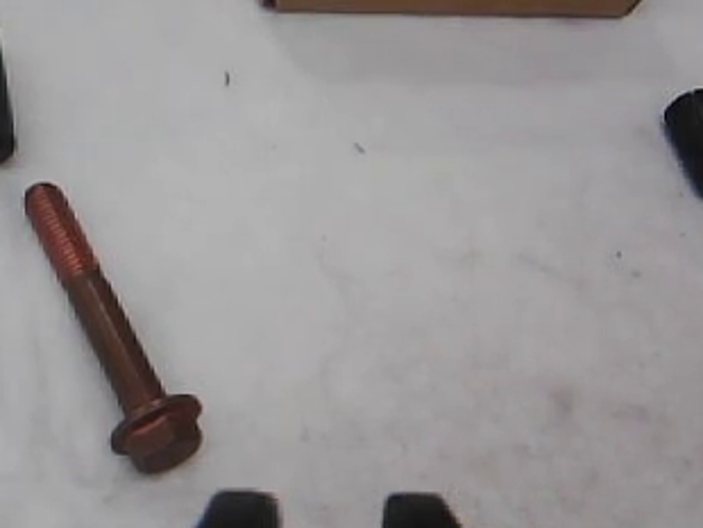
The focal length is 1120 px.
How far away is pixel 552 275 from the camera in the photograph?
323 mm

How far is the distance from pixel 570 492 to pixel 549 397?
2.7 cm

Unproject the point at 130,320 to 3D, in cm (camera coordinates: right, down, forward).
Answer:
(-5.1, 1.3, 25.7)

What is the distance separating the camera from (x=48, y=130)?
277 mm

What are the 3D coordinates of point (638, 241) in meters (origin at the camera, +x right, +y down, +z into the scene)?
(0.088, -0.007, 0.347)

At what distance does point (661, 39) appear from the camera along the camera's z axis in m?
0.41

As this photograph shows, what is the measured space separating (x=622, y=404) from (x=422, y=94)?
11.0 cm

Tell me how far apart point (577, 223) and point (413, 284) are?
6.8 centimetres

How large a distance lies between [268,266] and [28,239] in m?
0.06

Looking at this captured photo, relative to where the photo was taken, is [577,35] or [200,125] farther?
[577,35]

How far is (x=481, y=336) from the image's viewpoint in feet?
0.98

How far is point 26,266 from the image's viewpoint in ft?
0.83

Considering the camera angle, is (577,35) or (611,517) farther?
(577,35)

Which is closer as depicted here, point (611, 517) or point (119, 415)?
point (119, 415)

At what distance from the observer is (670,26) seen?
420 mm

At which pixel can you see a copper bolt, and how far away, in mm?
(107, 325), 244 mm

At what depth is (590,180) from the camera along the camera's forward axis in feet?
1.16

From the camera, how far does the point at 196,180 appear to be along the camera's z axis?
28.8 centimetres
